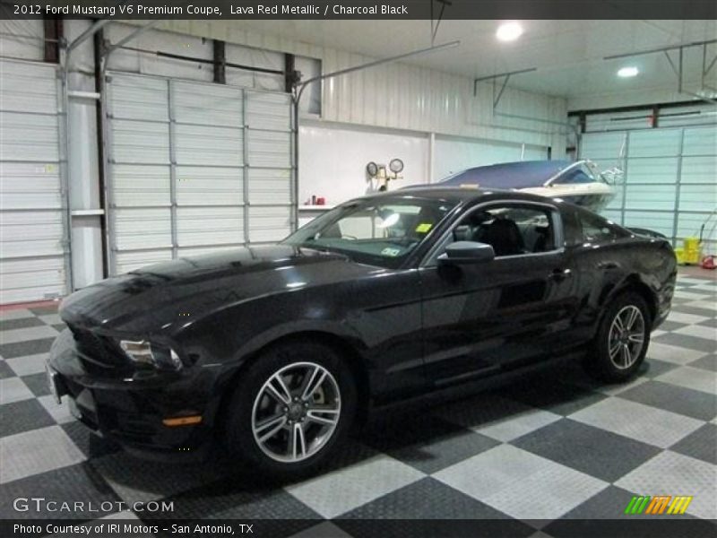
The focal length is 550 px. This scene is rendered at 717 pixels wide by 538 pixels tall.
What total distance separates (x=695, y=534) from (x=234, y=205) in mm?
7779

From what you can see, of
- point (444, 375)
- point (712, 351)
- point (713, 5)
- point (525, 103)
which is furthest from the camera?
point (525, 103)

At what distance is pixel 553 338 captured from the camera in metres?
3.43

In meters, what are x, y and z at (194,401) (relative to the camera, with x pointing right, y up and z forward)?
(-0.66, -0.53, 2.20)

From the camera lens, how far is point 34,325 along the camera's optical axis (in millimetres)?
5754

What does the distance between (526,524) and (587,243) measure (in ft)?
6.90

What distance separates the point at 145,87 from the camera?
7.81 meters

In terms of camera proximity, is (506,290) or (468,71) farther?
(468,71)

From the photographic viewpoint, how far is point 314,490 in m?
2.47

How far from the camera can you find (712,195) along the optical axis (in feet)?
41.5

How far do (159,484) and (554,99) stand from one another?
49.3ft

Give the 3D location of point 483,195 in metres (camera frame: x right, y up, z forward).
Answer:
(0.75, 0.44, 3.27)

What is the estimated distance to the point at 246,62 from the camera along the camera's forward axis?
8.88 meters

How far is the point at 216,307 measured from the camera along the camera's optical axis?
234 cm

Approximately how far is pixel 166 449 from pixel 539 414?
2.25 m

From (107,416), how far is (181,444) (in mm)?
340

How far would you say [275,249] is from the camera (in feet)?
10.8

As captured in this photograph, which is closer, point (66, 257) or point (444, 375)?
point (444, 375)

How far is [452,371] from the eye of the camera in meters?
2.94

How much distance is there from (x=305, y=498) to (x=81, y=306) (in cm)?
138

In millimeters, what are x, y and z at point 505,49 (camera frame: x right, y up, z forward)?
(2643, 3928, 9805)

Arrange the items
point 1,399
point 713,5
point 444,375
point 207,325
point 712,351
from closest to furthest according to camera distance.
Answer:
point 207,325, point 444,375, point 1,399, point 712,351, point 713,5

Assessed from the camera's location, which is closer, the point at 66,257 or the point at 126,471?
the point at 126,471
